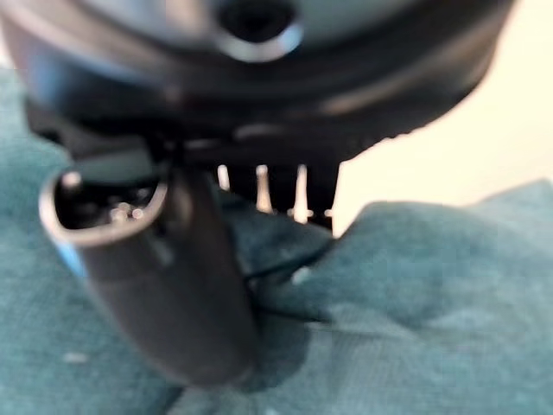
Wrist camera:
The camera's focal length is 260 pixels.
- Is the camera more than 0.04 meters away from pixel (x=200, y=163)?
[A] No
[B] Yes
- B
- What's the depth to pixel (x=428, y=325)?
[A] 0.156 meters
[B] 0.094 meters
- B
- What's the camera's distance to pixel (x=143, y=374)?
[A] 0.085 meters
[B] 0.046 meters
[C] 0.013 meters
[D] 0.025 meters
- A
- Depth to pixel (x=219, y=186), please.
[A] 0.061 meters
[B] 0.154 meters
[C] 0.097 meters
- C
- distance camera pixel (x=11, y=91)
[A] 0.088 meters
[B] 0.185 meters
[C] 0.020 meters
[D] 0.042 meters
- A
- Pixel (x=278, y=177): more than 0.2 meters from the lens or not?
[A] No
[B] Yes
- A
